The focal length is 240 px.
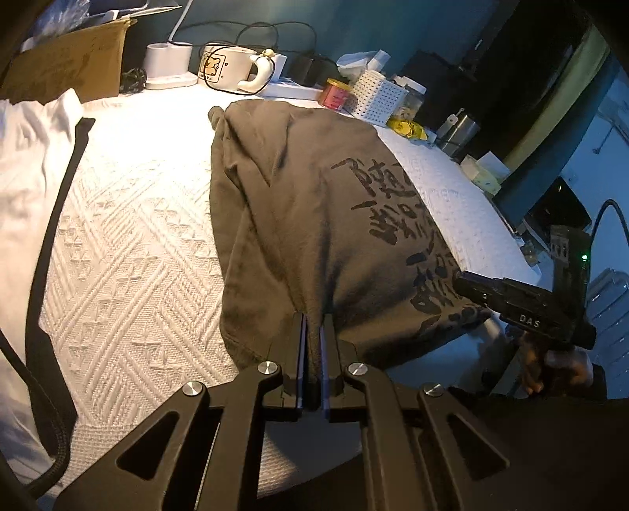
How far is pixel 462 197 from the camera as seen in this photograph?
43.3 cm

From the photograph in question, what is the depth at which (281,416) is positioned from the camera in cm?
6.4

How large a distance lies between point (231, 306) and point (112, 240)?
0.096 m

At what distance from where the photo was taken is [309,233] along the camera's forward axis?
0.151 meters

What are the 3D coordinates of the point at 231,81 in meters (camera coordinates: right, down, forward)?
(-0.139, -0.305, 0.314)

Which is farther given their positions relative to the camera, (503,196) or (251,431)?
(503,196)

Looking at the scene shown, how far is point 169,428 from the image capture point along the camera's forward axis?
0.048 meters

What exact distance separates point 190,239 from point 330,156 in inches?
6.83

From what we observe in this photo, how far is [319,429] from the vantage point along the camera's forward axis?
0.110 metres

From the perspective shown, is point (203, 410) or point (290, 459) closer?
point (203, 410)

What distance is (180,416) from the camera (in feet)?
0.167

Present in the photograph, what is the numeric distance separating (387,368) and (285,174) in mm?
164

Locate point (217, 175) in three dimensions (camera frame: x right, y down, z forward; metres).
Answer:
(-0.078, -0.069, 0.180)

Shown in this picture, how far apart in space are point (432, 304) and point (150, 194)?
0.795ft

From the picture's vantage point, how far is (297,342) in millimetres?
91

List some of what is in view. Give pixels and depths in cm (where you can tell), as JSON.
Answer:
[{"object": "white textured cloth", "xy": [130, 251], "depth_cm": 12.1}, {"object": "white mug", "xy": [228, 66], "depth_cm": 28.5}, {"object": "dark grey shirt", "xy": [314, 204], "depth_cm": 17.0}, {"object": "white garment", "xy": [28, 157]}, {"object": "white perforated basket", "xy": [377, 98], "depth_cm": 41.4}, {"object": "red tin", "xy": [334, 92], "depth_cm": 39.8}]

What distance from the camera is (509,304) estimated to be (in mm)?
155

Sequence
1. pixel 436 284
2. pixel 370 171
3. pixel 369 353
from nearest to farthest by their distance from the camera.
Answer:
pixel 369 353 → pixel 436 284 → pixel 370 171
